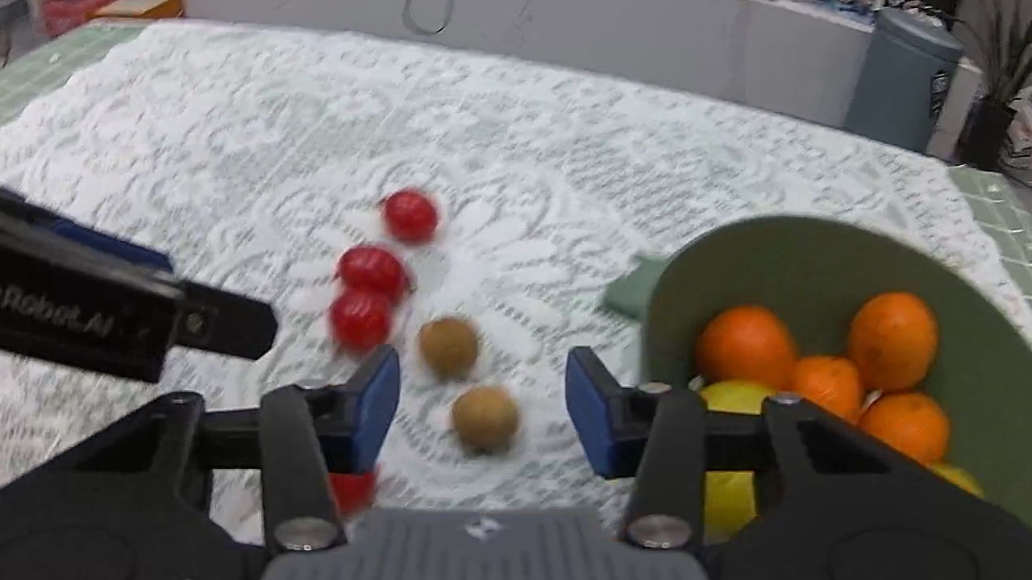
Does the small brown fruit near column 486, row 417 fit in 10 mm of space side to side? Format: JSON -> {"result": false}
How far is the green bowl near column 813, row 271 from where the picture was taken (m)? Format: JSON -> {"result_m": 0.250}
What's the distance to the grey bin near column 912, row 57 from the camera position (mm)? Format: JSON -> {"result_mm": 1116}
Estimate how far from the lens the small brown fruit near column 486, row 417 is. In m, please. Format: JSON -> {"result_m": 0.230}
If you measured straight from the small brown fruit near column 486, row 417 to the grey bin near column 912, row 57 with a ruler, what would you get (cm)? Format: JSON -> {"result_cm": 140.8}
